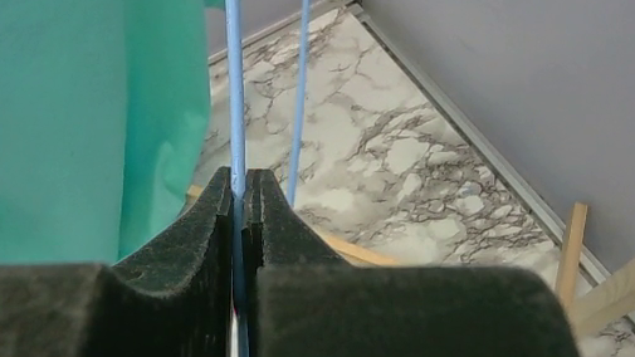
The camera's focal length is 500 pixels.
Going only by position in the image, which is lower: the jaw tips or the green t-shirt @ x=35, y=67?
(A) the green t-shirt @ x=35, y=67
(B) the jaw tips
B

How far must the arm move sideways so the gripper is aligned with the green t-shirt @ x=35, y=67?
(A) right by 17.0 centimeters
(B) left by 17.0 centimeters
B

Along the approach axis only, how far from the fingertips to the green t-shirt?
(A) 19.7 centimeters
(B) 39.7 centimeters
A

